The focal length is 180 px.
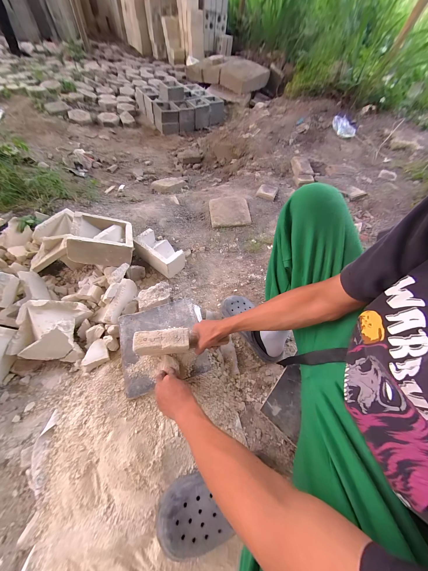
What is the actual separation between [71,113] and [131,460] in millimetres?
2543

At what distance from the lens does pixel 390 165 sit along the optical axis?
4.501 ft

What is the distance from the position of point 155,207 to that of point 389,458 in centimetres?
110.8

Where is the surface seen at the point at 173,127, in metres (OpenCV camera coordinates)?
(-0.401, -1.579, 1.837)

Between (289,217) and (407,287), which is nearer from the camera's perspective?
(407,287)

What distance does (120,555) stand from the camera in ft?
1.17

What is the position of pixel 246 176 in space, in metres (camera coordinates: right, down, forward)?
(0.220, -0.746, 1.255)

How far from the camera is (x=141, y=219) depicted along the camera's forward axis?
915mm

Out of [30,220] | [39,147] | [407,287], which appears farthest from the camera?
[39,147]

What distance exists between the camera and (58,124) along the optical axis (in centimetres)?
158.1

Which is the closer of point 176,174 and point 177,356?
point 177,356

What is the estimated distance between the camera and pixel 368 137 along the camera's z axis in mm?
1527

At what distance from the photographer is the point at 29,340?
555 millimetres

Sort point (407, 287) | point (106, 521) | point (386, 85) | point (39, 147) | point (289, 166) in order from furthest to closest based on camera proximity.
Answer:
1. point (386, 85)
2. point (39, 147)
3. point (289, 166)
4. point (106, 521)
5. point (407, 287)

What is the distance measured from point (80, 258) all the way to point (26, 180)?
669mm

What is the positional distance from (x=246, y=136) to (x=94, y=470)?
187.9 centimetres

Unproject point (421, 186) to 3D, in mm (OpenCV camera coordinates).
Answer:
(1231, -588, 1088)

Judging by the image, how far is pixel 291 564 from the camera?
0.15 metres

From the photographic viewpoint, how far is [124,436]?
1.455ft

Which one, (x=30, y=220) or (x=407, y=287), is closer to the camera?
(x=407, y=287)

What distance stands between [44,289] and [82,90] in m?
2.36

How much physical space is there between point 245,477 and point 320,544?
0.08 meters

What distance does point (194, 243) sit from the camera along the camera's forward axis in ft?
2.87
